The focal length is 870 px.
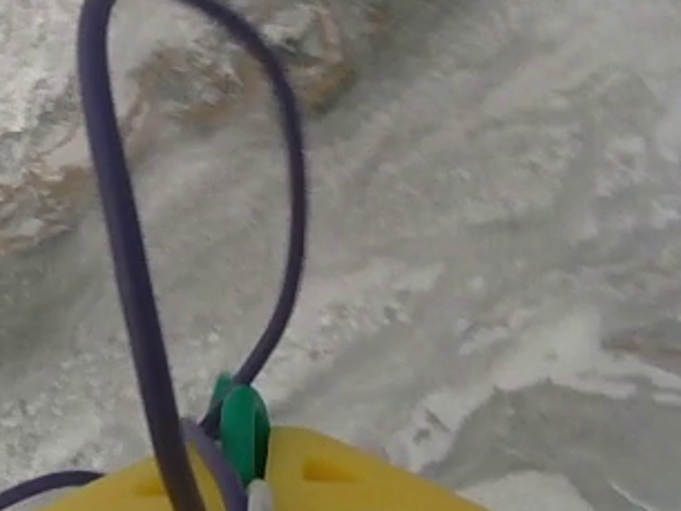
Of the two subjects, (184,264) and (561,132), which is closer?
(561,132)

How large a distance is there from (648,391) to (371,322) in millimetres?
49

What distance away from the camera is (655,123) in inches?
6.25

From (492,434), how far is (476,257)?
0.104 feet

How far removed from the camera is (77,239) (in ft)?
0.630

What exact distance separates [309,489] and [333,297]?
9.5 centimetres

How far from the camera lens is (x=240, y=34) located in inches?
7.06

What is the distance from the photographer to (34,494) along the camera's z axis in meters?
0.192

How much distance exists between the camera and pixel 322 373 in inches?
6.88

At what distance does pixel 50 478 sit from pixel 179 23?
104 millimetres

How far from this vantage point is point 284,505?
0.078 m

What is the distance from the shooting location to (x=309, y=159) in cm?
17.7

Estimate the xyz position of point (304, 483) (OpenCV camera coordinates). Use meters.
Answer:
(-0.003, 0.020, 0.082)

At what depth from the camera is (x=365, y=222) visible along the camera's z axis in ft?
0.568

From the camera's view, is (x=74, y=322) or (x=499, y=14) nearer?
(x=499, y=14)

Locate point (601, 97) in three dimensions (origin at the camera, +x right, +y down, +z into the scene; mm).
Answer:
(47, -29, 161)

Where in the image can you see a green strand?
[237, 407]
